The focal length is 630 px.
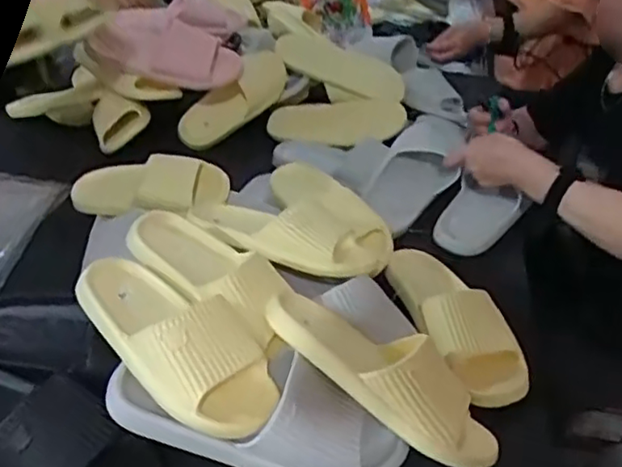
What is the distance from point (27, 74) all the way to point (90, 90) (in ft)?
0.602

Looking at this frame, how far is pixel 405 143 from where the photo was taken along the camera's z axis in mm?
1311

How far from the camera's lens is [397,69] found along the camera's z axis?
1402 millimetres

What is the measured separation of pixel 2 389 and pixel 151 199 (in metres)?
0.337

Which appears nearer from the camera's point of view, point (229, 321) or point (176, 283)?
point (229, 321)

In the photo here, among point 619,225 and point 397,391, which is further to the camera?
point 619,225

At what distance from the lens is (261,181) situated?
1003mm

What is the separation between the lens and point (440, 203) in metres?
1.132

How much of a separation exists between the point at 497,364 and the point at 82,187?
0.652 m

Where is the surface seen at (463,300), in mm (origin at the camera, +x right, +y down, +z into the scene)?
(182, 80, 755)

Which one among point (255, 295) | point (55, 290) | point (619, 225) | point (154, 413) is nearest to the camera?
point (154, 413)

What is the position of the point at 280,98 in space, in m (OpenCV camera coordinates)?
(-0.065, -0.291, 1.361)

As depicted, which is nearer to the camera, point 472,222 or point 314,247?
point 314,247

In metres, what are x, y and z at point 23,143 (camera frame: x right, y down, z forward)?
(-0.568, -0.178, 1.252)

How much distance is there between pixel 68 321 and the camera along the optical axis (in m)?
0.703

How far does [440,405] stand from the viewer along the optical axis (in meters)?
0.587

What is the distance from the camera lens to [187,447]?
1.901 feet

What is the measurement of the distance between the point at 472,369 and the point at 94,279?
41.9 cm

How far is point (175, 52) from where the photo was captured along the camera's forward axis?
1211 millimetres

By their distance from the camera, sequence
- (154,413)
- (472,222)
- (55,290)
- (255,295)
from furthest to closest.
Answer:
(472,222)
(55,290)
(255,295)
(154,413)

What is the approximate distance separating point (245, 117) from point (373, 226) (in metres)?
0.466

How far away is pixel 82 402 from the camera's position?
0.596 m

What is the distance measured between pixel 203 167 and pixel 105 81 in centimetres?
40.8
